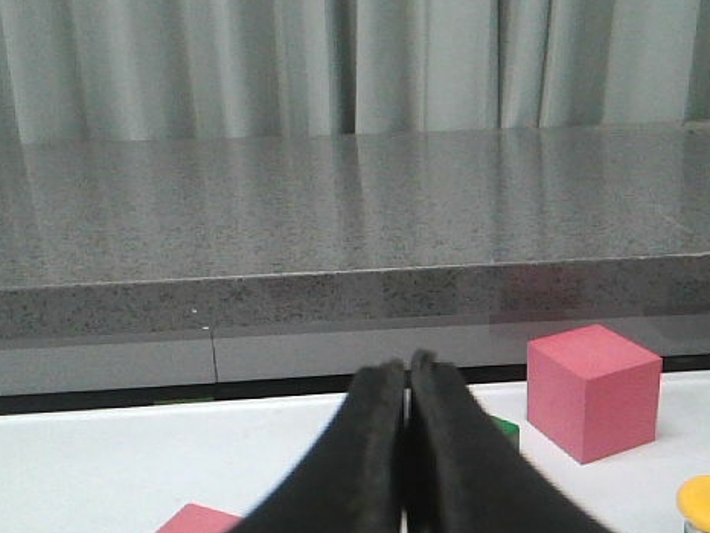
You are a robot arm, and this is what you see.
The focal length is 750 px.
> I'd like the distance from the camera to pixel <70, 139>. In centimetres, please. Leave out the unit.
104.6
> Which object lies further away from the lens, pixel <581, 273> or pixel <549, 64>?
pixel <549, 64>
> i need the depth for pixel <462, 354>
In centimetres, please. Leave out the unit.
55.4
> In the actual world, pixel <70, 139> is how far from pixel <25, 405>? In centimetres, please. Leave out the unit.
57.2
